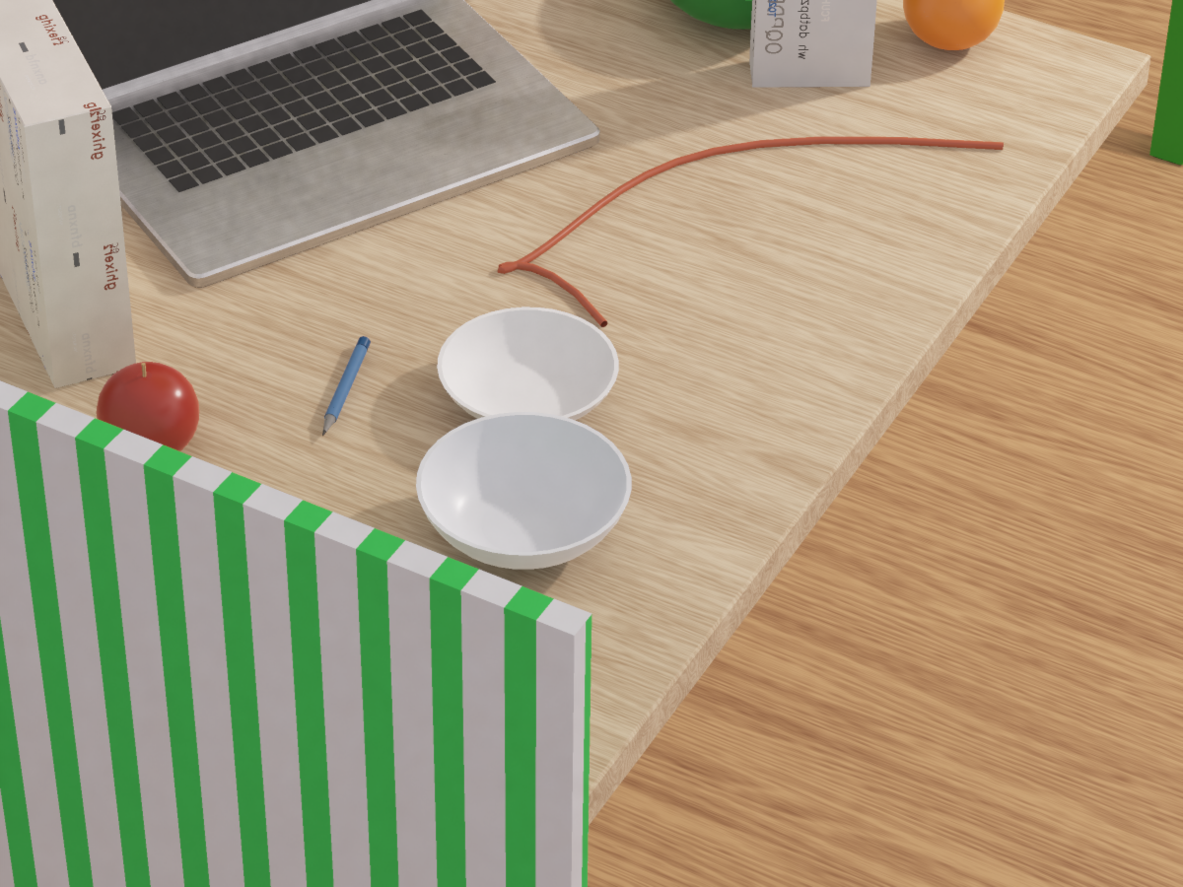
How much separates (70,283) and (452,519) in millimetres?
302

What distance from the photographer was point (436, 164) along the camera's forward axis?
98.34 inches

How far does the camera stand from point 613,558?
7.230 ft

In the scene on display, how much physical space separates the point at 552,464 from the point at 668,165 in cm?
35.0

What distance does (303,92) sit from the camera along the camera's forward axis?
2.56 meters

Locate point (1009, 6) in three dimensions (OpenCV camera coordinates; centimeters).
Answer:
(50.0, -52.4, 414.9)

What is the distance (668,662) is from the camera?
2.13m

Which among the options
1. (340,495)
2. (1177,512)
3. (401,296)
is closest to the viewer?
(340,495)

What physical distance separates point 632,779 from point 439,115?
0.86 meters

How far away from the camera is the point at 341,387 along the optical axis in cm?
231.4

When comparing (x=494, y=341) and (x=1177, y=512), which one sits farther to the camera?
(x=1177, y=512)

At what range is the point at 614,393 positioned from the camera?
7.630 ft

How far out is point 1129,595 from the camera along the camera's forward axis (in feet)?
11.09

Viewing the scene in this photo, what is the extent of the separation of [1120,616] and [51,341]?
4.569 ft

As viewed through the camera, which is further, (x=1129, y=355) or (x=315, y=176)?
(x=1129, y=355)

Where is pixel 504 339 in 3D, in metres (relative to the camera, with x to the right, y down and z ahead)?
(-0.059, -0.071, 2.348)

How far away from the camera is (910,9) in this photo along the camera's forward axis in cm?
260.8
